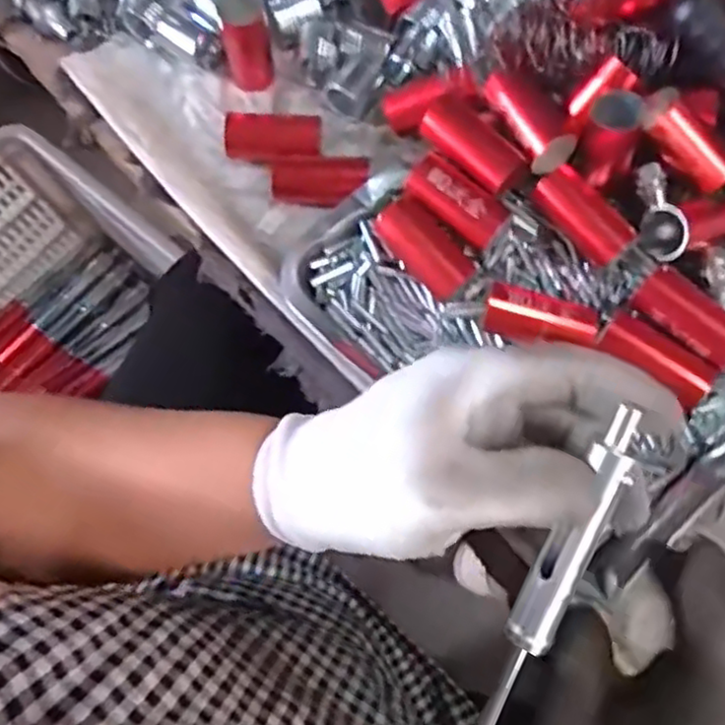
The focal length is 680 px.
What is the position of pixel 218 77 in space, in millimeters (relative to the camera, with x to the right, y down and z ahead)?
(-98, -197, 468)

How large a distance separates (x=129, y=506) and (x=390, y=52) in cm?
32.8

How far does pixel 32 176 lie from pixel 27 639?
2.748 feet

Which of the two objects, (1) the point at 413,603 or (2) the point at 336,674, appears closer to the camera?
(2) the point at 336,674

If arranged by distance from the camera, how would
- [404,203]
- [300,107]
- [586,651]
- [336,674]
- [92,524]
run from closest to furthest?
[586,651] < [92,524] < [336,674] < [404,203] < [300,107]

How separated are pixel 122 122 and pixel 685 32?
1.154 feet

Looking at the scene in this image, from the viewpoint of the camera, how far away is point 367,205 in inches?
16.02

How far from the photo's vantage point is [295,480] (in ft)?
0.838

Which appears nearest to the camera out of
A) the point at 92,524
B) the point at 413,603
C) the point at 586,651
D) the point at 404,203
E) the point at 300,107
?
the point at 586,651

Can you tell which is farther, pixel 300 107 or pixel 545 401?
pixel 300 107

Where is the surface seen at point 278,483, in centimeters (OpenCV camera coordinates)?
(-3.1, 4.4, 25.7)

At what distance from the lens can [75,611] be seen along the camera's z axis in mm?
254

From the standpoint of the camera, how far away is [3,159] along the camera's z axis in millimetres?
866

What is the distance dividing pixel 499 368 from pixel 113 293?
908 millimetres

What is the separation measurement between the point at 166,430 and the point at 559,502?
17.5cm

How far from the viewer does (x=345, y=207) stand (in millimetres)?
405

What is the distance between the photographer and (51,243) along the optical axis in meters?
1.032

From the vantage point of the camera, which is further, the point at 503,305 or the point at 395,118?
the point at 395,118

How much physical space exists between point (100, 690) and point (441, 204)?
279 millimetres

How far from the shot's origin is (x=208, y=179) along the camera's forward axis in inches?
17.49

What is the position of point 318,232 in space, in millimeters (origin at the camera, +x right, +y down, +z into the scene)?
(-25, -77, 404)

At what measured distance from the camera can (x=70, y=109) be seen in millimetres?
462

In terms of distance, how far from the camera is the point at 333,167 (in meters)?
0.420
